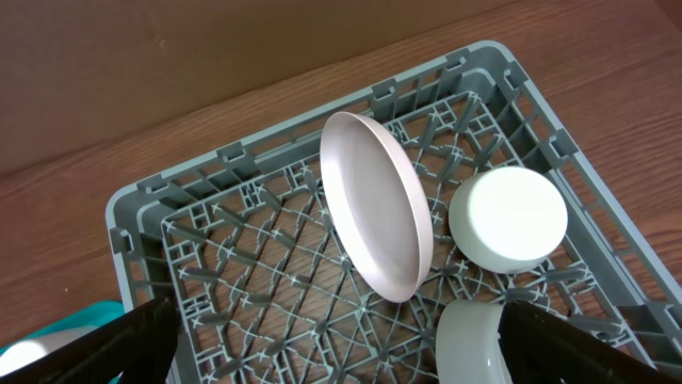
side shift to align with the pink plate at (379, 208) (centimetres; positive means right):
4.3
the pink plate at (379, 208) ahead of fingertips along the gripper's pointing direction (centimetres):
25.9
